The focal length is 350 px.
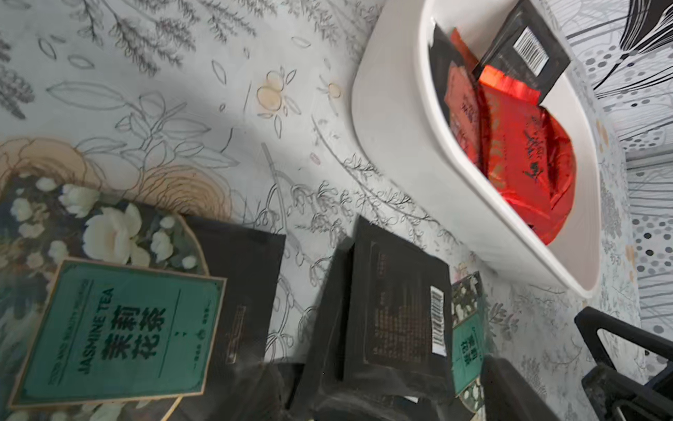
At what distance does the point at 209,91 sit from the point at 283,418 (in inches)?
5.08

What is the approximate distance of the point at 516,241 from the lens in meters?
0.199

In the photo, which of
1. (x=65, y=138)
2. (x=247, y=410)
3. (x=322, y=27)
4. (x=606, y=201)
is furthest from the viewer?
(x=606, y=201)

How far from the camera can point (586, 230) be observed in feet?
0.906

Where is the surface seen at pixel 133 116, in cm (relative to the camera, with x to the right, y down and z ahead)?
(-7.3, -3.3, 13.4)

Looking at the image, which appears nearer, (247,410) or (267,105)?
(247,410)

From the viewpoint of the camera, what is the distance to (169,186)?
0.139 meters

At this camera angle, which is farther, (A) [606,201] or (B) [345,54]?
(A) [606,201]

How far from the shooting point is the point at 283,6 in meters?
0.178

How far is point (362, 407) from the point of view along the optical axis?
0.549 ft

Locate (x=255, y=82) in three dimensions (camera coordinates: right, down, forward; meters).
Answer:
(-0.037, -0.057, 0.165)

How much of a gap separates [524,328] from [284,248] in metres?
0.248

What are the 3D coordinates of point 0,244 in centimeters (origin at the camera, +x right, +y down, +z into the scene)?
(-9.2, 0.8, 10.9)

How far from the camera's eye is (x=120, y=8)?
13.4 cm

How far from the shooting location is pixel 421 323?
198 millimetres

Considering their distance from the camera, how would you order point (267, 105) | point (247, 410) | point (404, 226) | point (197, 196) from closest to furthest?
point (247, 410), point (197, 196), point (267, 105), point (404, 226)

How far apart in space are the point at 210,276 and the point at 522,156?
0.193 meters

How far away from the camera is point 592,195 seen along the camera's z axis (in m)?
0.285

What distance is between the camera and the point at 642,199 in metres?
0.682

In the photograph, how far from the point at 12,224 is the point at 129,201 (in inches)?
1.11

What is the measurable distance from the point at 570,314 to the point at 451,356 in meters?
0.245

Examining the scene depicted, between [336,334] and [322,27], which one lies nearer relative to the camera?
[336,334]

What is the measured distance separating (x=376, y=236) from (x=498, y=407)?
125 mm
